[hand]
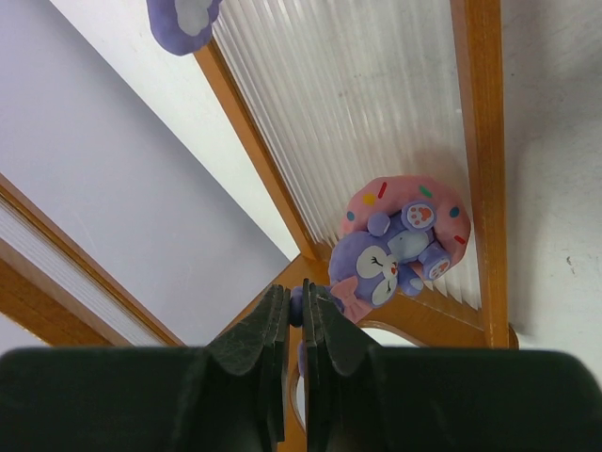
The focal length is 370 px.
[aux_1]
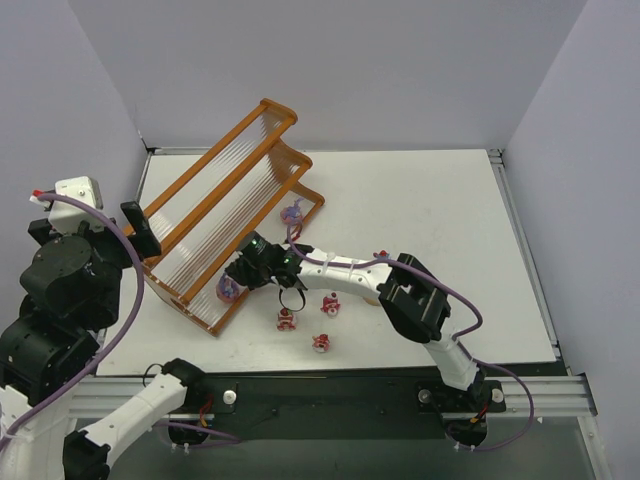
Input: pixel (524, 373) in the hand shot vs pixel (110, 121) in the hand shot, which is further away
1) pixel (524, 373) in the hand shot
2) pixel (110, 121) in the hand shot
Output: 2
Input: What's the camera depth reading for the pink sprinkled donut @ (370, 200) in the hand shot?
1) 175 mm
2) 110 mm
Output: 1
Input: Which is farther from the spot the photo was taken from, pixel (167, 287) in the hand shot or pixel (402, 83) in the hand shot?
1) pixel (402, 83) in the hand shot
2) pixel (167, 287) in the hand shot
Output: 2
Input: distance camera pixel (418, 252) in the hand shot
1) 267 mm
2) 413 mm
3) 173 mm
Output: 3
